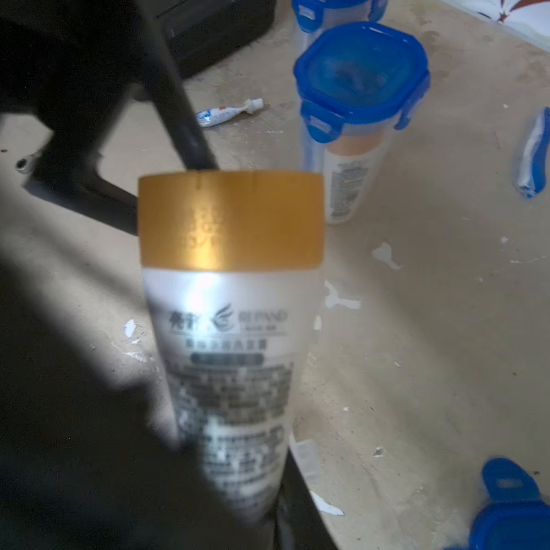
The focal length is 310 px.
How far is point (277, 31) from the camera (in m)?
0.46
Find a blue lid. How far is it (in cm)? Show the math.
Position in the image: (362, 75)
Edge pixels: (297, 90), (427, 67)
Size in the image = √((427 − 297)² + (90 − 67)²) = 132 px
Actual size ≈ 8.4 cm
Depth = focal length × actual size / size in the image = 310 × 8.4 / 132 = 19.7 cm
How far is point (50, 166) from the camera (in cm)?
10.4
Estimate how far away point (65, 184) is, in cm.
10.6
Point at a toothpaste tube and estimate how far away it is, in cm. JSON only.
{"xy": [228, 113], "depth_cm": 39.5}
